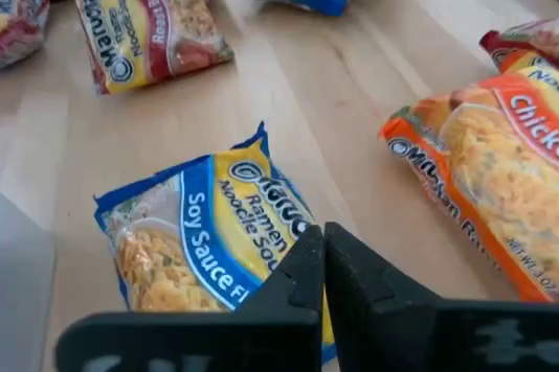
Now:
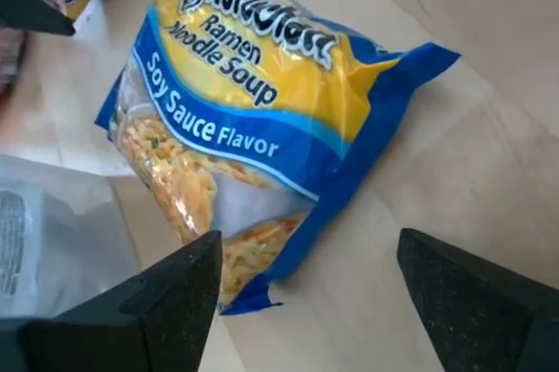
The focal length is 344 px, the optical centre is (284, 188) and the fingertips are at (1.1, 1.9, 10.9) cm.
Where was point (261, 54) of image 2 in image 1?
[286, 248]
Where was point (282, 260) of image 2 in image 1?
out of view
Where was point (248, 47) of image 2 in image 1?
[277, 236]
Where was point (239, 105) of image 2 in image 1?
[258, 275]
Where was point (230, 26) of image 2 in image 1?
[268, 212]
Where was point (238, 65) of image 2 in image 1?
[266, 245]
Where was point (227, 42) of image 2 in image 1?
[262, 222]
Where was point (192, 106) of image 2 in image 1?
[216, 251]
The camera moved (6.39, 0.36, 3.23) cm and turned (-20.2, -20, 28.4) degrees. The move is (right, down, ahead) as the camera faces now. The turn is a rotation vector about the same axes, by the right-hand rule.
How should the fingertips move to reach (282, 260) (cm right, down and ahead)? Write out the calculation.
Same point in image 1: out of view, so can't triangulate
Depth ≈ 11.8 cm
Right of the camera = (x − centre x) × depth / focal length = (282 − 284) × 11.8 / 344 = -0.1 cm
Down from the camera = (y − centre y) × depth / focal length = (260 − 188) × 11.8 / 344 = 2.5 cm
From the fingertips = (right, down, depth) − fingertips = (-0.1, 2.5, 11.8) − (1.1, 1.9, 10.9) = (-1.2, 0.6, 0.9) cm
Between the fingers? maybe
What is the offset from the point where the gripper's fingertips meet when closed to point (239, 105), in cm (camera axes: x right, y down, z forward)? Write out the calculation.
Same point in image 1: (258, 275)
Lens distortion: small
Corrected for the turn = (258, 275) rotated by (20.2, 20, -28.4) degrees = (392, 128)
Disparity in x = 392 − 239 = 153 px
Pixels from centre = 392 − 284 = 108 px
Depth = (focal length × move right − pixels from centre × move ahead) / disparity = (344 × 6.39 − 108 × 3.23) / 153 = (2198.16 − 348.84) / 153 = 1849.32 / 153 = 12.1 cm
Right of the camera = (x − centre x) × depth / focal length = (239 − 284) × 12.1 / 344 = -1.6 cm
Down from the camera = (y − centre y) × depth / focal length = (105 − 188) × 12.1 / 344 = -2.9 cm
From the fingertips = (right, down, depth) − fingertips = (-1.6, -2.9, 12.1) − (1.1, 1.9, 10.9) = (-2.7, -4.8, 1.2) cm
Between the fingers? no
